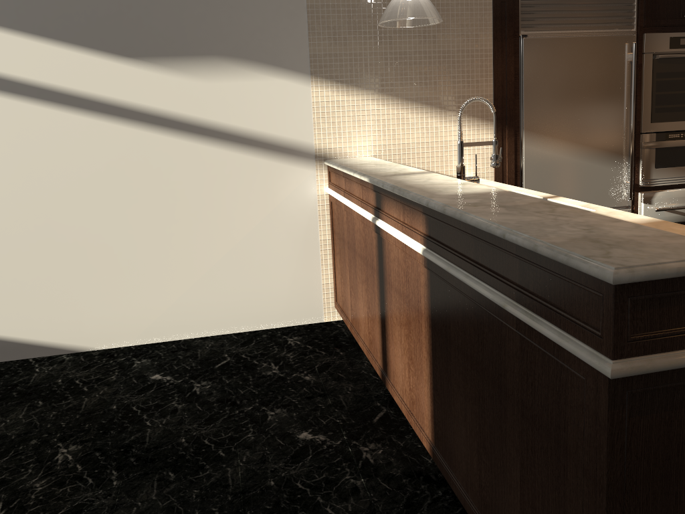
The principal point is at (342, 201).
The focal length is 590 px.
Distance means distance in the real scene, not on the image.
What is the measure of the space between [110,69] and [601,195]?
135 inches

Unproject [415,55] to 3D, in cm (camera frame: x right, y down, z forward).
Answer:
(47, -95, 386)

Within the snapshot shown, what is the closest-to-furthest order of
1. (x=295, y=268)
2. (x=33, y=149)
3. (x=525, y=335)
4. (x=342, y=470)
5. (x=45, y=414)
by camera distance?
(x=525, y=335) < (x=342, y=470) < (x=45, y=414) < (x=33, y=149) < (x=295, y=268)

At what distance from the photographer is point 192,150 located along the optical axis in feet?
12.0

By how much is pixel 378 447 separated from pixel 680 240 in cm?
164

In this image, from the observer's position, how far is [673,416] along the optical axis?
1.20 metres

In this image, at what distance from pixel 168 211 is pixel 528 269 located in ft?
8.92

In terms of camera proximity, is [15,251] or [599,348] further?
[15,251]

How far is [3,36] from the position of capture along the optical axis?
3340mm

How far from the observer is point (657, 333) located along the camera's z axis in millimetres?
1140

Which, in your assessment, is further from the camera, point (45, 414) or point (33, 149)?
point (33, 149)

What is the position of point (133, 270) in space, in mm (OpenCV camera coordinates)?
(-1299, 432, 3671)

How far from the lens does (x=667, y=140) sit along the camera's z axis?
4.33 meters

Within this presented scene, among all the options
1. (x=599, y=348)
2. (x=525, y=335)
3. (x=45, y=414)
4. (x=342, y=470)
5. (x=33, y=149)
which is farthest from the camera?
(x=33, y=149)

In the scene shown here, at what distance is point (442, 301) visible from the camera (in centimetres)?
201

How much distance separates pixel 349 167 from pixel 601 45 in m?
2.19

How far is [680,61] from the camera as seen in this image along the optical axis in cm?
428

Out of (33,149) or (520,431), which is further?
(33,149)

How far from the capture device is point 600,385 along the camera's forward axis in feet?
3.83

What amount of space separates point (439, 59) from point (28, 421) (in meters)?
3.12

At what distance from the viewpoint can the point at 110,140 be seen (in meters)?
3.54

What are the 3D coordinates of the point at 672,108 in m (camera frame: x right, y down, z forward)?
(2.41, -0.68, 4.32)

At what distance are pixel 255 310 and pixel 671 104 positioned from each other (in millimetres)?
3321
